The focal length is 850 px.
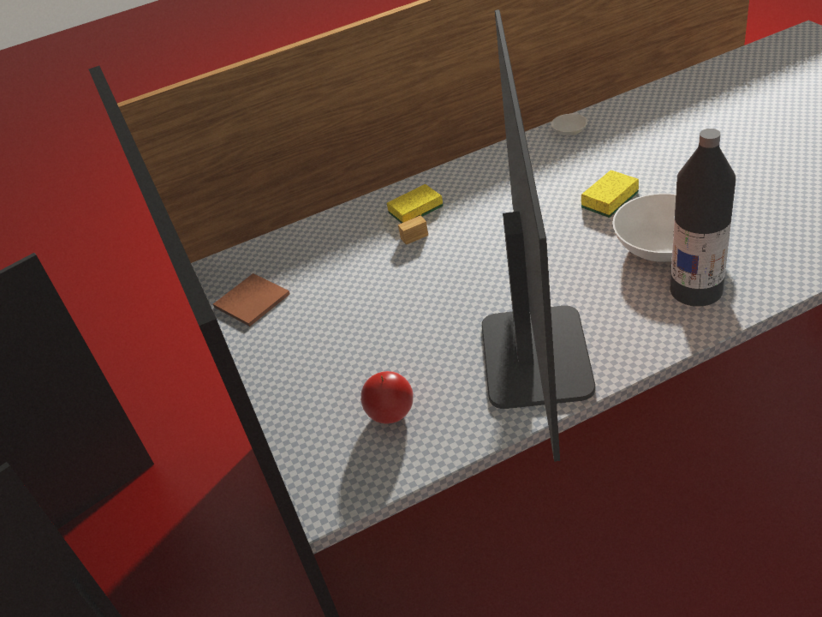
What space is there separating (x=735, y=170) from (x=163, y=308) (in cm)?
206.3

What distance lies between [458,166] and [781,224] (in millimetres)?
683

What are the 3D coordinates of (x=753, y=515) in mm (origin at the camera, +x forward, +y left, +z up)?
(2080, -838, -506)

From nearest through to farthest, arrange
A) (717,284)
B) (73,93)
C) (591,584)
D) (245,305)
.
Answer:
(717,284), (245,305), (591,584), (73,93)

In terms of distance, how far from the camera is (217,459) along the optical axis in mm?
2482

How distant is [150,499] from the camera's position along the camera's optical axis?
2410mm

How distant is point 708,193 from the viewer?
1.299 meters

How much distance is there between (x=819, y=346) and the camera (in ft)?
8.037

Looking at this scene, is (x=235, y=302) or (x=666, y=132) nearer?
(x=235, y=302)

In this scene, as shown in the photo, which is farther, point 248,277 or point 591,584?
point 591,584

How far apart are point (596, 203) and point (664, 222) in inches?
5.36

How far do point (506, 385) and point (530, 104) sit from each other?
1073 mm

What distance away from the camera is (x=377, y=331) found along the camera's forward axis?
1.530m

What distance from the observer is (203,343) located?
9.454ft

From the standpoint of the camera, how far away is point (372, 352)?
1.490 meters

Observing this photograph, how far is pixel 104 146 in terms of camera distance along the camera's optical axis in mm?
4071

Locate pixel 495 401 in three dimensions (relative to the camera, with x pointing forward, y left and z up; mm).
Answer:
(1348, -134, -147)

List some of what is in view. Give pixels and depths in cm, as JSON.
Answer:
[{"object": "block", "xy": [413, 230], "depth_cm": 169.6}]
